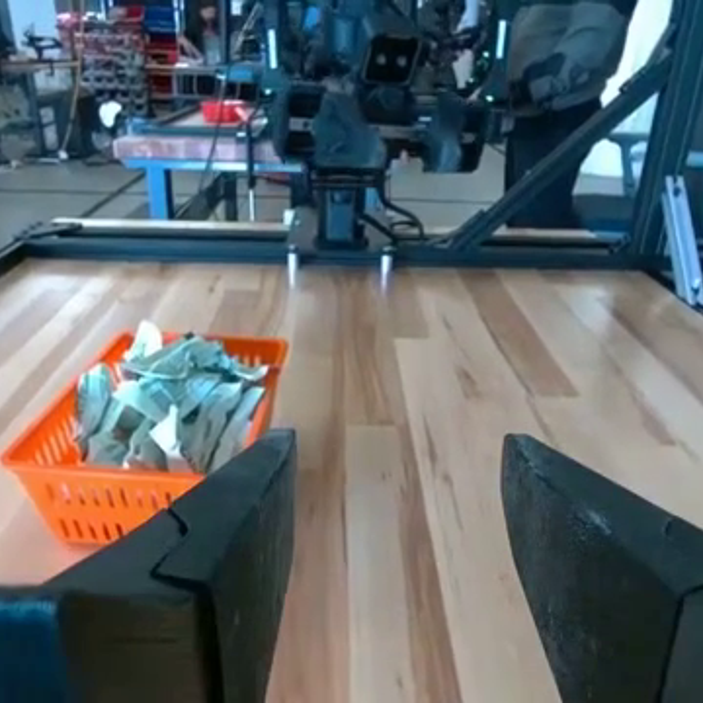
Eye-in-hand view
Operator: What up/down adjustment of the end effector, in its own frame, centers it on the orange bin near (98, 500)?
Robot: Down 109 mm.
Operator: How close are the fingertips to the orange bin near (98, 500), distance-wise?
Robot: 232 mm.
